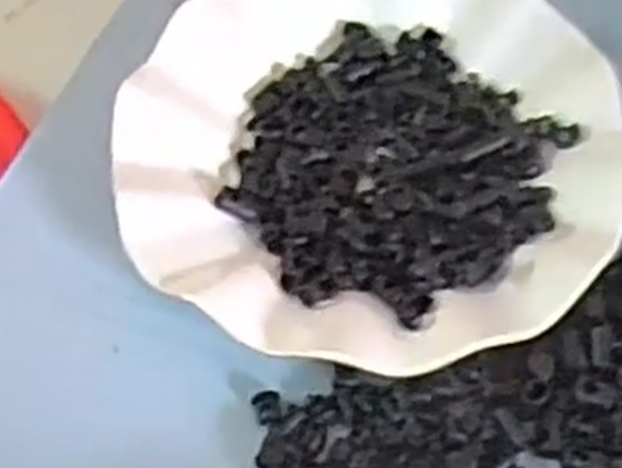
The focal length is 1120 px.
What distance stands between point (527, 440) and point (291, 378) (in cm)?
8.1

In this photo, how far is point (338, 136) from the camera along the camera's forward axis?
42.3 centimetres

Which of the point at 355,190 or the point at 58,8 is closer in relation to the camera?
the point at 355,190

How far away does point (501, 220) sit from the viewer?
0.392 metres

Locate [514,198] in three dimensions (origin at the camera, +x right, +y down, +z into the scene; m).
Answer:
(0.073, -0.013, 0.399)

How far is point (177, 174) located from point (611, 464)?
18.2cm

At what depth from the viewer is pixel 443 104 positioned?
43.1 cm

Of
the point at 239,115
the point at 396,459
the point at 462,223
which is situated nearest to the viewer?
the point at 396,459

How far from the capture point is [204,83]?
43.1 centimetres

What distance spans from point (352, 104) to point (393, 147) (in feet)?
0.084

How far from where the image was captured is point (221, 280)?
379 millimetres

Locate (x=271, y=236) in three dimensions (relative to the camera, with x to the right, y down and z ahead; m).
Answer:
(-0.014, 0.001, 0.397)

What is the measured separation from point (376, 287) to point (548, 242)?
0.209ft

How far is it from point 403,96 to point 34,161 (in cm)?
14.1

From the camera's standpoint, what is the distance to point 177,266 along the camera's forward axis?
378 millimetres

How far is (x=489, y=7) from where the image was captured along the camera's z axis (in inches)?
17.54

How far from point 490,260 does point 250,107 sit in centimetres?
11.5

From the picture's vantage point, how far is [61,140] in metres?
0.428

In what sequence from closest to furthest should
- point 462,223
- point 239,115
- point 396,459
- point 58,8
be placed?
point 396,459 → point 462,223 → point 239,115 → point 58,8

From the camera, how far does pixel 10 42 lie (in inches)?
22.44

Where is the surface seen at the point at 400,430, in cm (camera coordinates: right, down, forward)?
(2.9, 6.4, 36.1)

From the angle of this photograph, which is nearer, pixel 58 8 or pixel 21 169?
pixel 21 169

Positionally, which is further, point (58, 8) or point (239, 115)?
point (58, 8)
